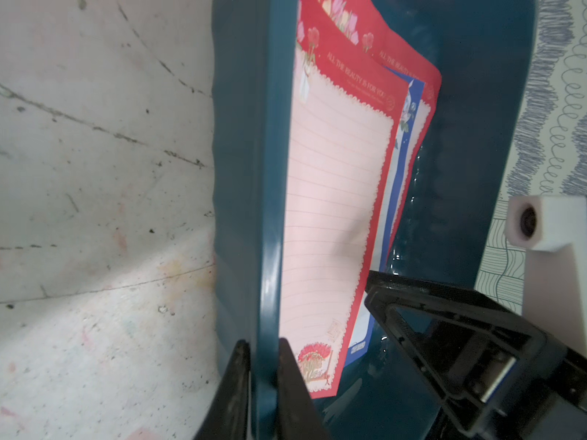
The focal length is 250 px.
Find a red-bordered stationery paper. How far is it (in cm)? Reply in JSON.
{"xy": [349, 95], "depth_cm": 14.5}
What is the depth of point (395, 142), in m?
0.188
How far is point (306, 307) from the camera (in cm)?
17.3
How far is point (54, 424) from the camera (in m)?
0.106
